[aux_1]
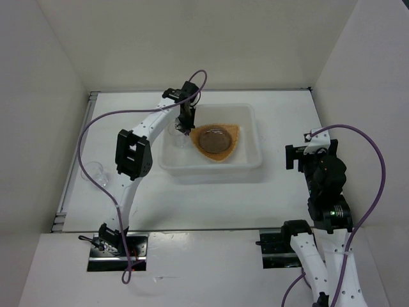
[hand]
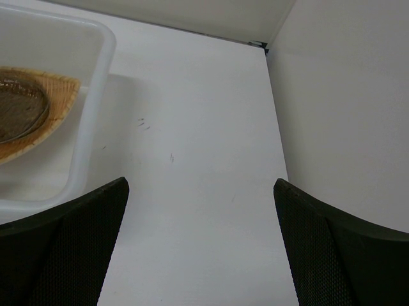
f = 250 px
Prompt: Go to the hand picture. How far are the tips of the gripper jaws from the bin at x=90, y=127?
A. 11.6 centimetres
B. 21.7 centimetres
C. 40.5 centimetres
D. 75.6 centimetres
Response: B

